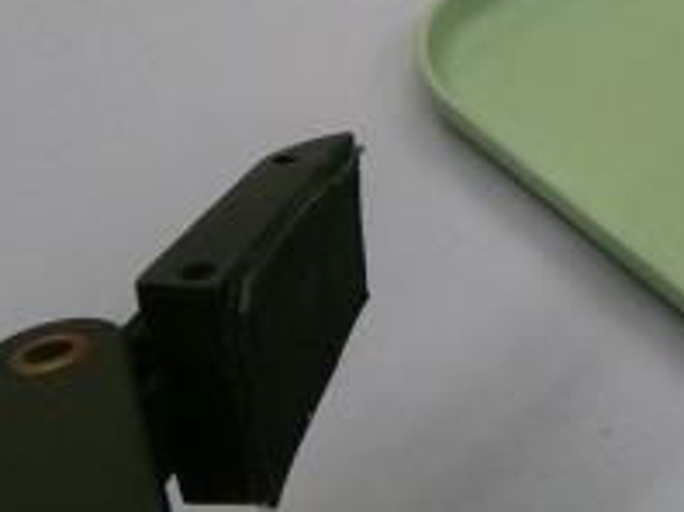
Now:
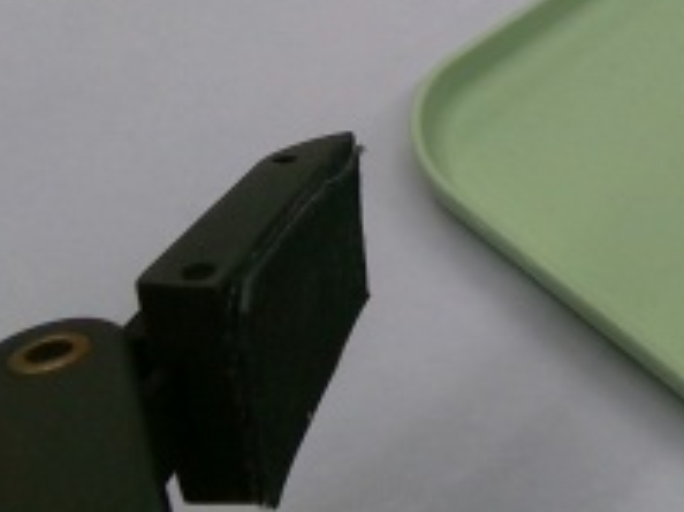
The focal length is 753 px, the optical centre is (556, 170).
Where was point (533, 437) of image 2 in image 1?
[525, 339]
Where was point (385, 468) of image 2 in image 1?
[380, 360]
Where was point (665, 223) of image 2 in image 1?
[664, 149]
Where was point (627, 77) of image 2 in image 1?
[633, 14]
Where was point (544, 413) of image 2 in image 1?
[536, 318]
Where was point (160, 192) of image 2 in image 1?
[173, 102]
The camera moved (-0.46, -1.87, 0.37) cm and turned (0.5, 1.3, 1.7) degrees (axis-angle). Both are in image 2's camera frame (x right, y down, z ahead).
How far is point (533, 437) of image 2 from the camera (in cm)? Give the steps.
Match in image 1: (525, 339)
Lens distortion: small
Without the rotation = (525, 339) rotated by (-0.5, -1.3, -1.7) degrees = (513, 347)
Shift in y = 347 - 437 = -90 px
Pixels from centre = 347 - 170 = 177 px
Depth = (focal length * move down - pixels from centre * move ahead) / shift = (753 * (-1.87) - 177 * 0.37) / (-90) = (-1408.11 - 65.49) / (-90) = -1473.6 / (-90) = 16.4 cm
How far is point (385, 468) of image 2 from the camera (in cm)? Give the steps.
Match in image 1: (380, 360)
Lens distortion: small
Without the rotation = (380, 360) rotated by (-0.5, -1.3, -1.7) degrees = (367, 374)
Shift in y = 374 - 468 = -94 px
Pixels from centre = 374 - 170 = 204 px
Depth = (focal length * move down - pixels from centre * move ahead) / shift = (753 * (-1.87) - 204 * 0.37) / (-94) = (-1408.11 - 75.48) / (-94) = -1483.59 / (-94) = 15.8 cm
